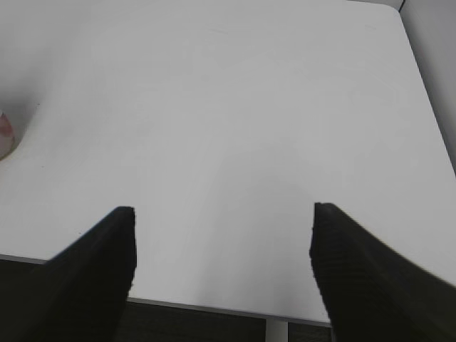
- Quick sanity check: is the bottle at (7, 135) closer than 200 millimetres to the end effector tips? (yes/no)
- No
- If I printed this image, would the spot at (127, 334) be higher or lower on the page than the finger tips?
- Lower
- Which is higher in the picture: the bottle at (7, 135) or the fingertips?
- The bottle at (7, 135)
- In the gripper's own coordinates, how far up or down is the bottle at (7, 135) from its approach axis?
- 69 millimetres down
